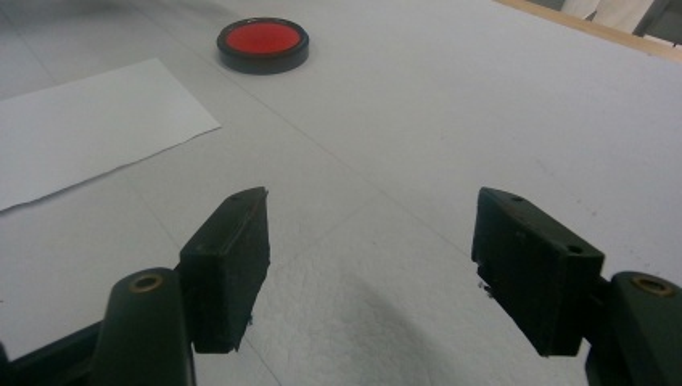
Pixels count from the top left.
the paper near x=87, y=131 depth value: 8 inches
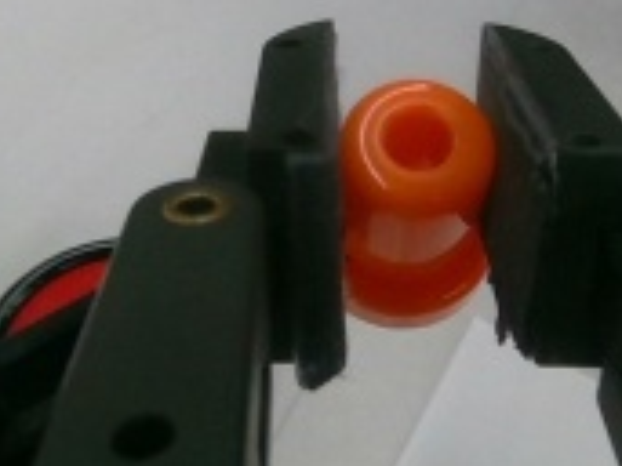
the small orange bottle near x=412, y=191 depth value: 4 inches
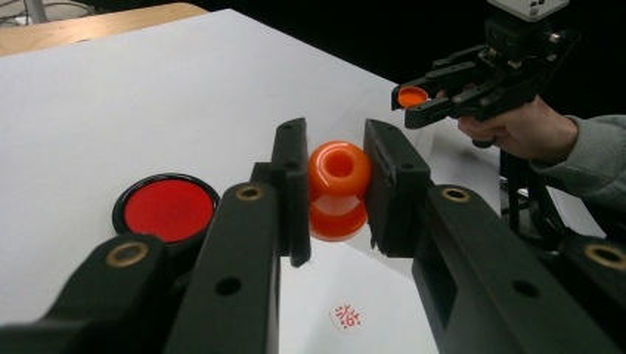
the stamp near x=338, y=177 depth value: 4 inches
